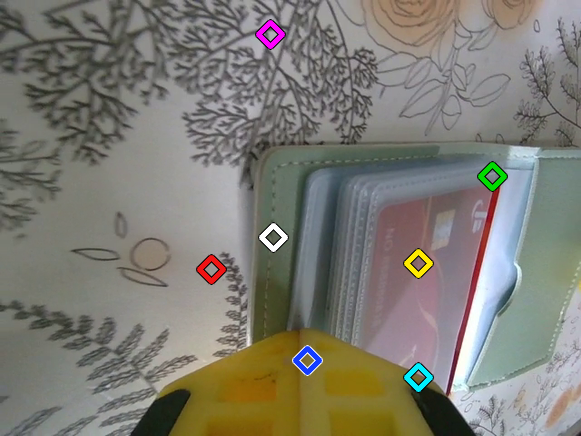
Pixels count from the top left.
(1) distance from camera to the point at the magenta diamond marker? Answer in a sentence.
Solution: In camera coordinates, the point at the magenta diamond marker has a depth of 7.0 cm.
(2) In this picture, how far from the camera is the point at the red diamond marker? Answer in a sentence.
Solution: Looking through the camera, the point at the red diamond marker is about 8.0 cm away.
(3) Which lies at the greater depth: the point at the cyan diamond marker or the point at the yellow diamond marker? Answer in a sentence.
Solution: From the camera's viewpoint, the farther of the point at the cyan diamond marker and the point at the yellow diamond marker is the point at the yellow diamond marker.
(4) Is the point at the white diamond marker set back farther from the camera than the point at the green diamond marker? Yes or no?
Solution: no
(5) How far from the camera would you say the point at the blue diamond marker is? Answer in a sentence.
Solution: Seen from the camera, the point at the blue diamond marker lies at a depth of 7.4 cm.
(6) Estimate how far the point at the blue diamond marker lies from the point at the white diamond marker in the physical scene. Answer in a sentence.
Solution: The point at the white diamond marker and the point at the blue diamond marker are 2.8 cm apart.
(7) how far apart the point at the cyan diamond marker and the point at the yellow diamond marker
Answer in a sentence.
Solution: Measured point to point, the point at the cyan diamond marker and the point at the yellow diamond marker are 4.2 cm apart.
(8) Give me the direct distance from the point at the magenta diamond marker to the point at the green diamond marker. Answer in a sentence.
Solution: The actual distance between the point at the magenta diamond marker and the point at the green diamond marker is close to 8.6 cm.
